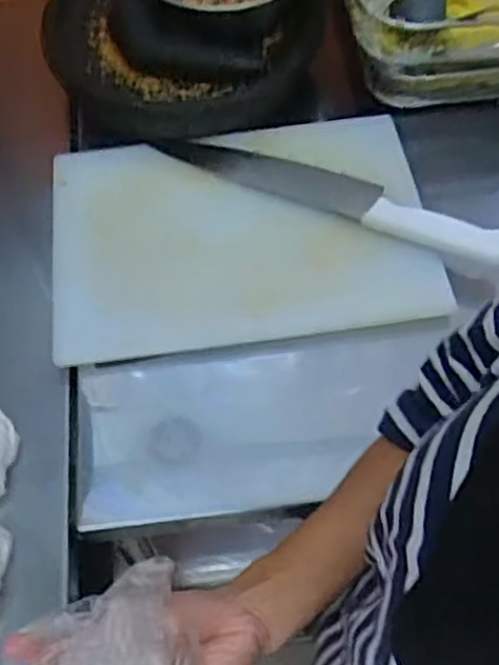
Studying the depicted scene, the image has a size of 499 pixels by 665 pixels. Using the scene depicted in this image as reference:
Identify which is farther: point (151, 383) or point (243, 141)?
point (243, 141)

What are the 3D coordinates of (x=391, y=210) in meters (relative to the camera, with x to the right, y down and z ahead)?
(0.126, -0.108, 0.676)

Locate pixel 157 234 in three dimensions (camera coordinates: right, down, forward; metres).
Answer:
(-0.089, -0.094, 0.723)

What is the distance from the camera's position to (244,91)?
75.1 centimetres

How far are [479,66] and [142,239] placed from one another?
14.32 inches

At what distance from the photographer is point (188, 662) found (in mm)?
351

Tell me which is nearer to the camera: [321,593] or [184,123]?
[321,593]

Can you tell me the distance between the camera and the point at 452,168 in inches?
32.47

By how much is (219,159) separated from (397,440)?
40.2 centimetres

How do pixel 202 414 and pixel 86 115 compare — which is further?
pixel 86 115

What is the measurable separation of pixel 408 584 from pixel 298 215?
0.467 meters

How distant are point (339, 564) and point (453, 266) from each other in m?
0.342

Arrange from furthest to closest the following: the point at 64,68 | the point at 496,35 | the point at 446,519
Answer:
the point at 64,68 > the point at 496,35 > the point at 446,519

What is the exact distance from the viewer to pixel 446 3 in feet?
2.316

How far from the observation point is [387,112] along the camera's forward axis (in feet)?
2.550

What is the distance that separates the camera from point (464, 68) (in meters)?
0.735

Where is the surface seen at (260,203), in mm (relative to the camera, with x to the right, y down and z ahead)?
(10, -123, 720)

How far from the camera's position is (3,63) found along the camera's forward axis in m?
0.893

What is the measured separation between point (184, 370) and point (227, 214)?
0.171m

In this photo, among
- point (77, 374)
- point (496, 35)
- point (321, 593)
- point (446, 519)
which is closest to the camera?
point (446, 519)

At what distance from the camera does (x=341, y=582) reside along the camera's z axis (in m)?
0.426

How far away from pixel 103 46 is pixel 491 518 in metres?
0.659

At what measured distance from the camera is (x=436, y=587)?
29.6 cm
